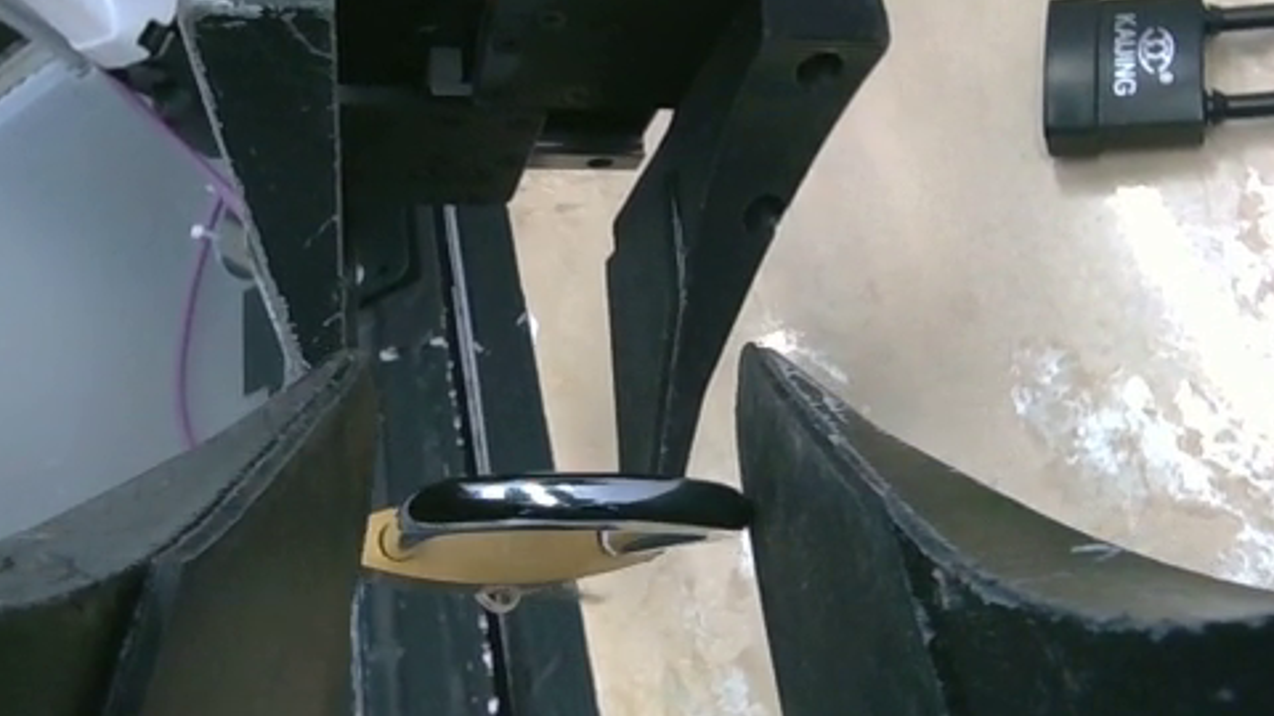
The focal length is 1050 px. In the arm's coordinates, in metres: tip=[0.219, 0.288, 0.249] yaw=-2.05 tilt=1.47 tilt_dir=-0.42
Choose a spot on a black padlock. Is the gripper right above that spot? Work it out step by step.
Black padlock: pixel (1121, 57)
Where the gripper would land: (957, 651)
Gap right in the image: about 0.096 m
Gap up in the image: about 0.171 m
Image right, in the arm's axes = (cos(yaw), sin(yaw)) = (cos(-2.05), sin(-2.05)) = (-0.461, -0.887)
Image up, in the arm's axes = (-sin(yaw), cos(yaw)) = (0.887, -0.461)
Move = gap right * image right + gap up * image up = 0.096 * (-0.461, -0.887) + 0.171 * (0.887, -0.461) = (0.107, -0.164) m
Target = tip + move = (0.219, 0.288) + (0.107, -0.164) = (0.326, 0.124) m
Length of the move = sqrt(0.107^2 + (-0.164)^2) = 0.196 m
Lined up (within 0.02 m)? 0.196 >= 0.02, so no
